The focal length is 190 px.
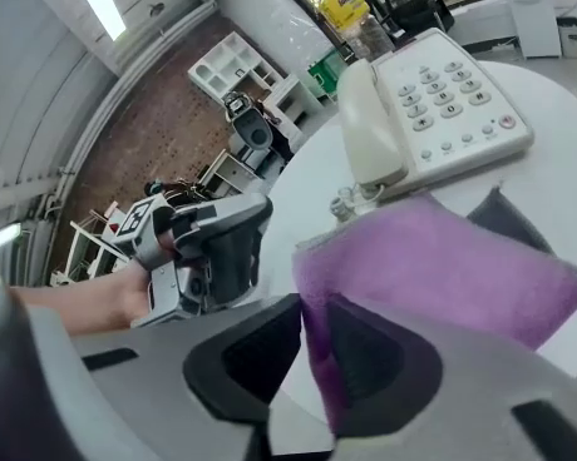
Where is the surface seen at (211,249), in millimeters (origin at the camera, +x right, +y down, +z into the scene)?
(-85, 22, 205)

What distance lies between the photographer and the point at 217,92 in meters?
2.384

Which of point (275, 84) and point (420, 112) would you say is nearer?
point (420, 112)

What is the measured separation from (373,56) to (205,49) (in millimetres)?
3648

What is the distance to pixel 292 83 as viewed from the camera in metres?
2.394

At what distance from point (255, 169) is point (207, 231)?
316.8cm

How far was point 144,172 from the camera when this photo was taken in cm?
261.2

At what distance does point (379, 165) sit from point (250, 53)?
11.739 feet

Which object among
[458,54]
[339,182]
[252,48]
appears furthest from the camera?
[252,48]

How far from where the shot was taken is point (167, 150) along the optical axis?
2.624m

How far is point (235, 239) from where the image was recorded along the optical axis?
0.683 feet

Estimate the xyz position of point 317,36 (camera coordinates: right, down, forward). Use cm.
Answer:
(32.1, -261.7, 175.1)

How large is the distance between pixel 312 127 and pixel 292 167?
2.569m

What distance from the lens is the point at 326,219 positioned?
0.236 m

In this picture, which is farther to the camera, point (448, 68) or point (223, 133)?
point (223, 133)

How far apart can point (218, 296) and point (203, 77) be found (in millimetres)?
3319

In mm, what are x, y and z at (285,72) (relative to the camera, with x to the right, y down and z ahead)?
(-135, -2799, 2669)

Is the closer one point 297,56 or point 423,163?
point 423,163

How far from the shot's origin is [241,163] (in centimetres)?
268.5

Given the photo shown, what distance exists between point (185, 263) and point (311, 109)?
3.482 metres

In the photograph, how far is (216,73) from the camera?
225.4 cm

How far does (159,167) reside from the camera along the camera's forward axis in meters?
2.675

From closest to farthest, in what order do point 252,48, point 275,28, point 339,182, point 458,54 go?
point 458,54 → point 339,182 → point 275,28 → point 252,48
